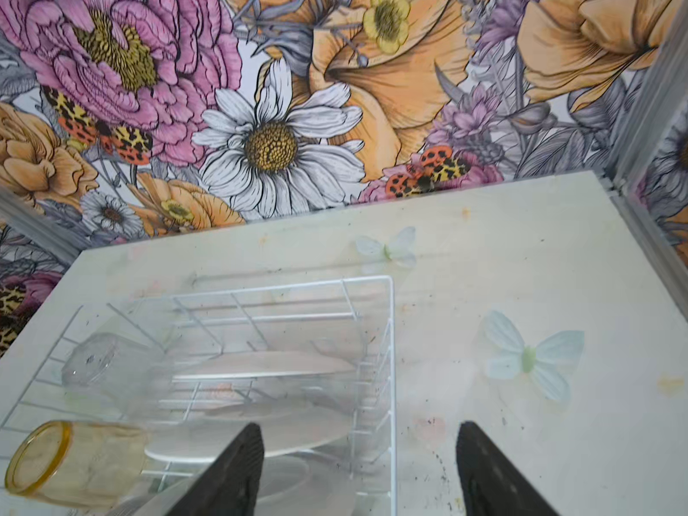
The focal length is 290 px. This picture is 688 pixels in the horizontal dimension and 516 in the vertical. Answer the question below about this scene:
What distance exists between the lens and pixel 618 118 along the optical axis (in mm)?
418

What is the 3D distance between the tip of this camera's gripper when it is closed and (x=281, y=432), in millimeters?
150

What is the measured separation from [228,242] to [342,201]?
24.7cm

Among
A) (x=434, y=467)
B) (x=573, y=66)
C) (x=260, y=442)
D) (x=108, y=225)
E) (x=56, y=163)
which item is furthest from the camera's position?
(x=108, y=225)

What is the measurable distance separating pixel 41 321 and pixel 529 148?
99.4 centimetres

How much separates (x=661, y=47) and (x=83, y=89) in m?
0.811

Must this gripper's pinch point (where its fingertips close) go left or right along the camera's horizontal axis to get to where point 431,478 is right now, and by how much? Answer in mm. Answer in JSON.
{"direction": "right", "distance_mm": 84}

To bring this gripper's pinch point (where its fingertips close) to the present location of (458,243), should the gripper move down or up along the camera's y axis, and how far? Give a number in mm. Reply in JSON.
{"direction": "up", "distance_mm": 74}

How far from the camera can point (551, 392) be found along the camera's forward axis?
0.287m

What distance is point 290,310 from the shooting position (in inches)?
18.08

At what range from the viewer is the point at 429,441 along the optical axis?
0.961ft

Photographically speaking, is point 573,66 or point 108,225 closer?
point 573,66

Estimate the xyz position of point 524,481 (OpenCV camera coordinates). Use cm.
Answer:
(4.2, 4.9, 6.2)

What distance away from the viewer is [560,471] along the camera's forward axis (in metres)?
0.248

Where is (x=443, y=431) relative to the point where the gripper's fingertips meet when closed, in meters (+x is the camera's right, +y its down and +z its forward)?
(0.102, 0.119, 0.203)

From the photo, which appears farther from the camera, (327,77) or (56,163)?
(56,163)

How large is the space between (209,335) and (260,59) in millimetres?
394

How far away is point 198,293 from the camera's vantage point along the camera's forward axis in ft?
1.782

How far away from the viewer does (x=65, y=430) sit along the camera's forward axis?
310mm

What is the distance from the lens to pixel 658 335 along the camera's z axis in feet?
0.956

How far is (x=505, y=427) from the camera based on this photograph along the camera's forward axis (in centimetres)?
28.0

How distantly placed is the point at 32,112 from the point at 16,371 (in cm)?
43.7

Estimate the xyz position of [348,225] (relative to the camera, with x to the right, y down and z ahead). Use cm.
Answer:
(0.9, -5.4, 53.7)

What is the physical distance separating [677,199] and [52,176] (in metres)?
1.081

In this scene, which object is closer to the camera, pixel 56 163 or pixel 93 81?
pixel 93 81

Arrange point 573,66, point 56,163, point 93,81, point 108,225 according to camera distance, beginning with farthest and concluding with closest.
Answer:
point 108,225
point 56,163
point 93,81
point 573,66

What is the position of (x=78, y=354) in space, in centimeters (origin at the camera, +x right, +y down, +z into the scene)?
(-33.4, 11.4, 37.8)
